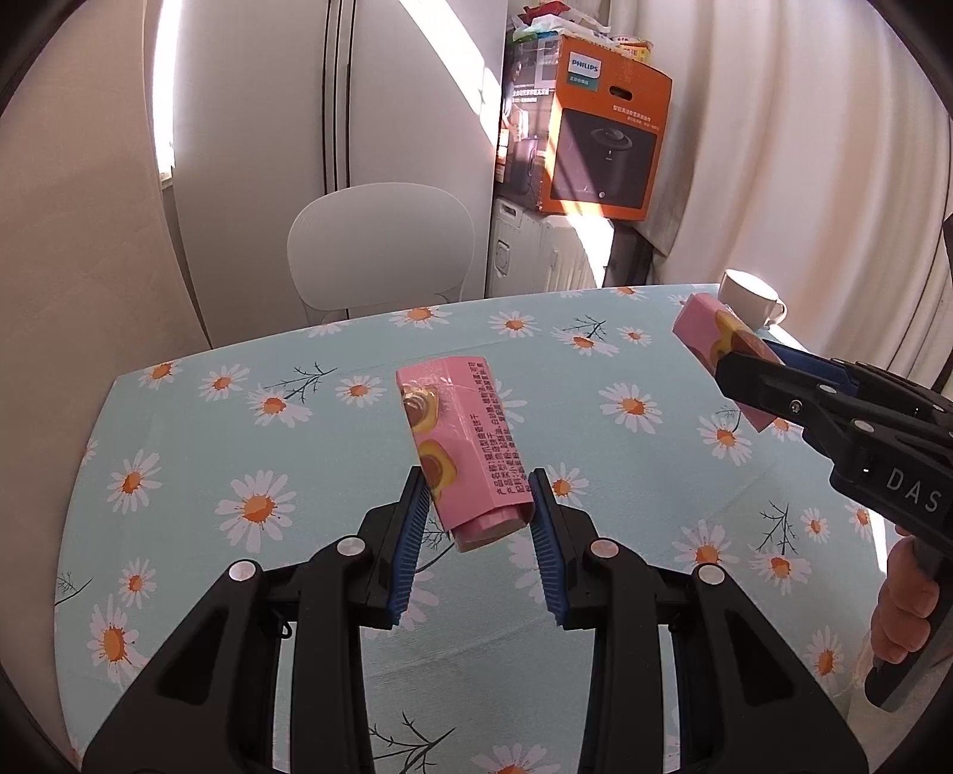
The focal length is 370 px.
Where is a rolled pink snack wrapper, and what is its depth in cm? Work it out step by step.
Location: (462, 444)
Edges: (420, 464), (511, 434)
Size in the image = sqrt((511 - 420)^2 + (464 - 434)^2) = 96 px
Actual size ≈ 2.9 cm
Distance from the camera = focal length * actual size / size in the image = 370 * 2.9 / 96 = 11.2 cm
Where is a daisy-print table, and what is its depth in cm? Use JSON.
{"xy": [239, 417], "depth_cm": 25.8}
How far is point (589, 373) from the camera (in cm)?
33.5
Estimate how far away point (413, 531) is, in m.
0.092
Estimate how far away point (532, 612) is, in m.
0.171
